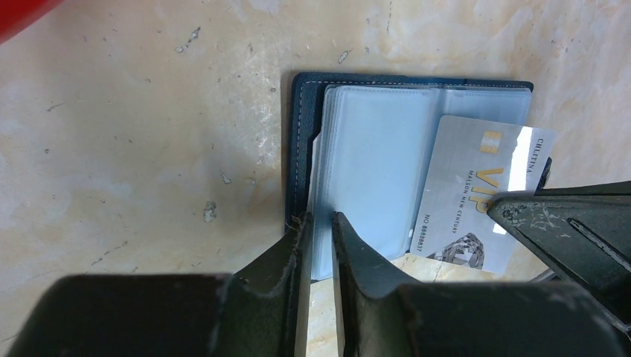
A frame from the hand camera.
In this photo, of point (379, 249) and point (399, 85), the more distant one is point (379, 249).
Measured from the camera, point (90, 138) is 10 cm away.
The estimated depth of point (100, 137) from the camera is 10 cm.
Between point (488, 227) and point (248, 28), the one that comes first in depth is point (248, 28).
